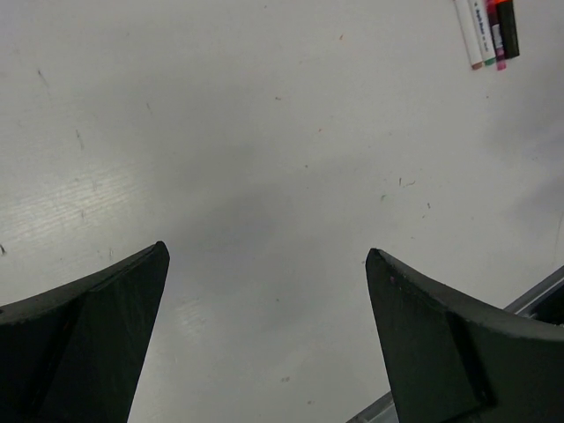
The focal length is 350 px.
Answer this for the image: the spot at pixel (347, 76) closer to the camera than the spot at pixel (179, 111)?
No
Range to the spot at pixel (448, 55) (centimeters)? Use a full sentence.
The distance between the lens and the spot at pixel (448, 55) is 43.9 cm.
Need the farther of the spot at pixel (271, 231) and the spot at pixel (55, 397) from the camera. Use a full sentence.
Of the two, the spot at pixel (271, 231) and the spot at pixel (55, 397), the farther is the spot at pixel (271, 231).
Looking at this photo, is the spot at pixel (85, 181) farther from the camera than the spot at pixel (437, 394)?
Yes
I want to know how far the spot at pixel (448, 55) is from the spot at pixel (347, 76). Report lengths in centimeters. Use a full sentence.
As the crow flies, the spot at pixel (448, 55) to the spot at pixel (347, 76) is 15.7 cm.
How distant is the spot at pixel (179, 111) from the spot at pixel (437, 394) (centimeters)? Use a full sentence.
From the spot at pixel (437, 394) to the spot at pixel (179, 111) it is 30.8 cm.
